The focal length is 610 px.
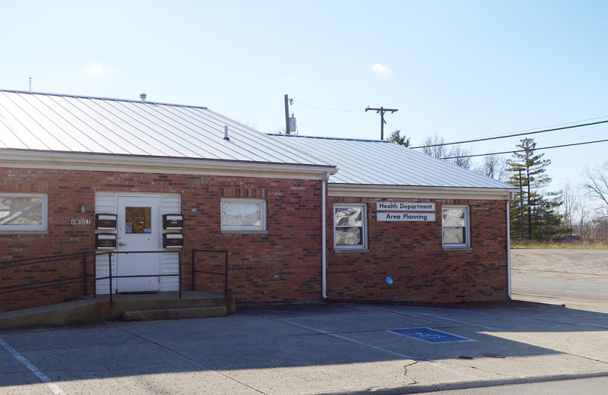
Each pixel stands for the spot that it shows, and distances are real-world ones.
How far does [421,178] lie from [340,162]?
248 cm

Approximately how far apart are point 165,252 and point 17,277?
2.88 metres

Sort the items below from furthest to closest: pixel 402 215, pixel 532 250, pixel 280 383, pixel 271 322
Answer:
pixel 532 250, pixel 402 215, pixel 271 322, pixel 280 383

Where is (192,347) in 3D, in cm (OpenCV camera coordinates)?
(-164, 221, 902)

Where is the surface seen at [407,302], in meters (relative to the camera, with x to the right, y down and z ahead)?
(2.85, 2.89, 16.86)

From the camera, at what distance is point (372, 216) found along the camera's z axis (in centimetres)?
1678

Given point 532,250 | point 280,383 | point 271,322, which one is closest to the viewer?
point 280,383

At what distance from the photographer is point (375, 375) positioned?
308 inches

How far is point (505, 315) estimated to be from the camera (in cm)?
1514

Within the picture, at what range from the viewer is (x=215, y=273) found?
12734 mm

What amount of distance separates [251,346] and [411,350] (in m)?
2.46

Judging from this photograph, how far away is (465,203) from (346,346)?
9.98 m

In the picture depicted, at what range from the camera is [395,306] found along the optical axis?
49.5ft

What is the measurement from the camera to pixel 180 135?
15.1 metres

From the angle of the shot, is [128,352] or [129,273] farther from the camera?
[129,273]

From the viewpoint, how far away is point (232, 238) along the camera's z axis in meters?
14.0

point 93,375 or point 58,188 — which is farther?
point 58,188

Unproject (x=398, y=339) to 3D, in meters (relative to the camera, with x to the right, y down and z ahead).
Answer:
(1.59, 2.39, 10.29)

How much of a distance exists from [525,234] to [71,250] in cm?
6682

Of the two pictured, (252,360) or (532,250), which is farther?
(532,250)

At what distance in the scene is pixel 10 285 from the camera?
38.7 feet

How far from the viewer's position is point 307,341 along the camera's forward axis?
387 inches

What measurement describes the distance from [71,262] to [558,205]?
6809 centimetres
